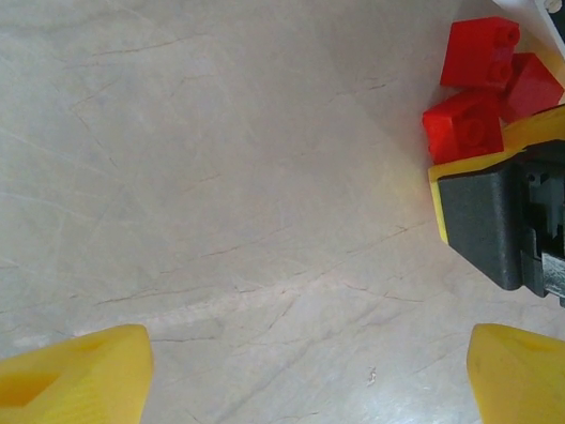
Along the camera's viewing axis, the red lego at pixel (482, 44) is 19.9 centimetres out.
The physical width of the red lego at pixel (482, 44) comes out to 3.1 centimetres.
